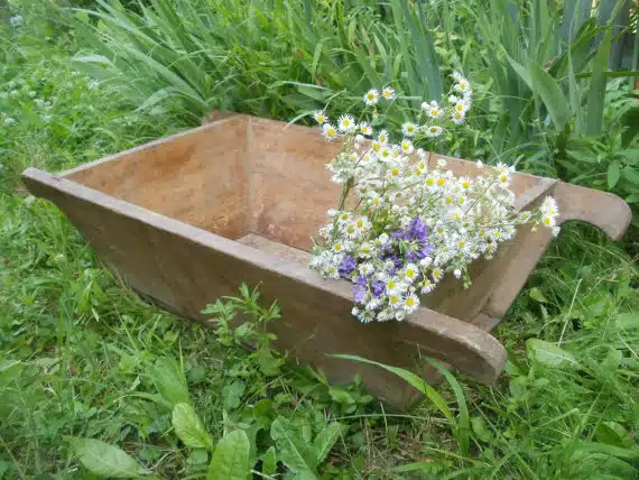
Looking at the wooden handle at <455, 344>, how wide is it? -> approx. 4.9 cm
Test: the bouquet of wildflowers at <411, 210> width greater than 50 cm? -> no
